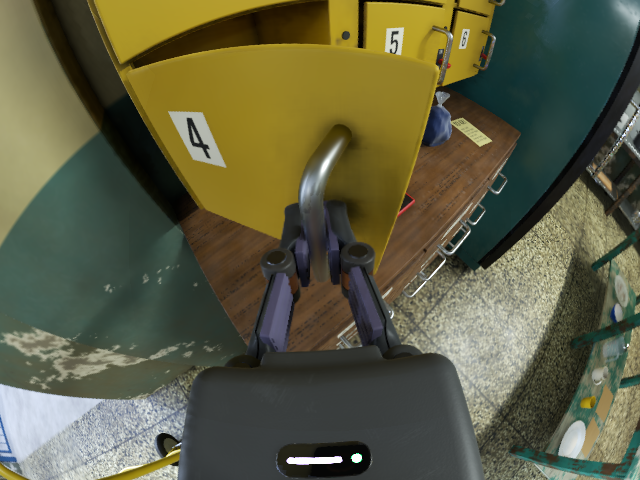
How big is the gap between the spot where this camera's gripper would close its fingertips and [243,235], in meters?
0.281

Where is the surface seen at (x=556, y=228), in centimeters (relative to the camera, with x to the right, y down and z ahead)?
(196.8, -9.6, 134.5)

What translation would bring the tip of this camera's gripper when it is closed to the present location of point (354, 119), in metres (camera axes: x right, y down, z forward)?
(0.016, -0.047, -0.043)

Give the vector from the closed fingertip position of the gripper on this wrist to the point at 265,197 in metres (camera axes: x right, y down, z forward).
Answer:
(-0.040, -0.028, 0.045)

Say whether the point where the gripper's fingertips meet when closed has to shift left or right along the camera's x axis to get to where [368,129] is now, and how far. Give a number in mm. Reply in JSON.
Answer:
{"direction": "right", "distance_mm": 22}

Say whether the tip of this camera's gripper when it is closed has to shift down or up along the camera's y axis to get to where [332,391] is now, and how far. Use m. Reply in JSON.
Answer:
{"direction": "down", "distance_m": 0.038}

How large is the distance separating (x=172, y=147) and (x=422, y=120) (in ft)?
0.644

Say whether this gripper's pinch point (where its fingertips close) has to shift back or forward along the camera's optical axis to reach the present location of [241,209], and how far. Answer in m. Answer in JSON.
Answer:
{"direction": "forward", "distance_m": 0.083}

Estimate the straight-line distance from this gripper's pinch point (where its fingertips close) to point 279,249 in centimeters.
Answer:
3.5

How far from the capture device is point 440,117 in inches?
16.40

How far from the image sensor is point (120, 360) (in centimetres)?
61.3

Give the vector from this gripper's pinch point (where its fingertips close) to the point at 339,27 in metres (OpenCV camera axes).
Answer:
(0.024, -0.238, 0.066)

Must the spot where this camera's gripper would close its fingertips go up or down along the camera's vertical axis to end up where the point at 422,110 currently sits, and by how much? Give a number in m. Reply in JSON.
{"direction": "up", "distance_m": 0.044}

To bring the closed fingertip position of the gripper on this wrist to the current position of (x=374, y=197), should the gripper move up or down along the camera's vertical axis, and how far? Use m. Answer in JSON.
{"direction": "up", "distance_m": 0.019}

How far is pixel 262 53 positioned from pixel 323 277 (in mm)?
132

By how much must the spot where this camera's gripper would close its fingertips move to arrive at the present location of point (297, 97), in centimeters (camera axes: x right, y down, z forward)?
(-0.8, -5.8, -4.2)

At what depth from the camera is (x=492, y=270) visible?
1.241m

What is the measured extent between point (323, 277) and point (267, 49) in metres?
0.133

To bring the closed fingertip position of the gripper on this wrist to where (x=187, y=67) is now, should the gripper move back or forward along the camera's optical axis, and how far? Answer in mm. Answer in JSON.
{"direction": "back", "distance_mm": 41}

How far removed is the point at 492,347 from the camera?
3.344ft
